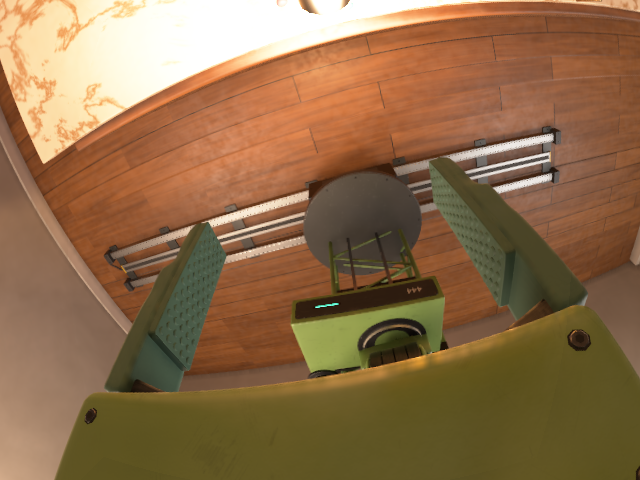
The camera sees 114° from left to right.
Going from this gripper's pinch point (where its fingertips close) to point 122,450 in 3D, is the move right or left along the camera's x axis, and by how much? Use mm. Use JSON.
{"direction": "left", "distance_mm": 36}

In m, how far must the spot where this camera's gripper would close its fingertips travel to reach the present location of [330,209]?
1.103

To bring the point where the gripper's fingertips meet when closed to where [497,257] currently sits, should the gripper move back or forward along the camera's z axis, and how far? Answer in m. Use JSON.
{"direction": "back", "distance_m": 0.067}

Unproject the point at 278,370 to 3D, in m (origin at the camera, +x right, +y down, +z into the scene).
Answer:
(-0.304, 0.955, 2.200)

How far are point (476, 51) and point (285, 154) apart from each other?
97.7cm

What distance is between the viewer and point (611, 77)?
42.28 inches

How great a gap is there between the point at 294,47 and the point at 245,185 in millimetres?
960

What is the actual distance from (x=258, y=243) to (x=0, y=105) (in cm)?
182.9

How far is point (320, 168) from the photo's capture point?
1420mm

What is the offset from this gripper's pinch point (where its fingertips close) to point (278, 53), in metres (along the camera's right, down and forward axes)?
(-0.082, -0.357, 0.414)

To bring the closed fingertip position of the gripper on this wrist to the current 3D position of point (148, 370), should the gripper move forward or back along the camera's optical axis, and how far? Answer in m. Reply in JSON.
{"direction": "back", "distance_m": 0.061}

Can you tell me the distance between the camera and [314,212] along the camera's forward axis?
1.249 m

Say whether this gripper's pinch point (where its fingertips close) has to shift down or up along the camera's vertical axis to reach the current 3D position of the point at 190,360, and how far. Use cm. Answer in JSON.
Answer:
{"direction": "down", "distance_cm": 5.6}

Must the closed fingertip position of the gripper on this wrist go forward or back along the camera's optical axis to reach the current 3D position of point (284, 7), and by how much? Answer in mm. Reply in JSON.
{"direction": "forward", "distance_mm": 322}

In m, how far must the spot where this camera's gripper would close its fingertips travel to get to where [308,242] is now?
1.182

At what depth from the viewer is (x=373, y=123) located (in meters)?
1.306

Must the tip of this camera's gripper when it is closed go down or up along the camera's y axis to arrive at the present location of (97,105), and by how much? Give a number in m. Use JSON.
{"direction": "up", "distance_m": 0.281}

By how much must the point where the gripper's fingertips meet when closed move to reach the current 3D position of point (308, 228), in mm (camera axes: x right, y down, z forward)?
(-46, -33, 1144)

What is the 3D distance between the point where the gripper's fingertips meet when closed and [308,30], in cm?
50.7

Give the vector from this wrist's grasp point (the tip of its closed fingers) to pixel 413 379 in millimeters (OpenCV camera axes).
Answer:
(14, 34, -103)
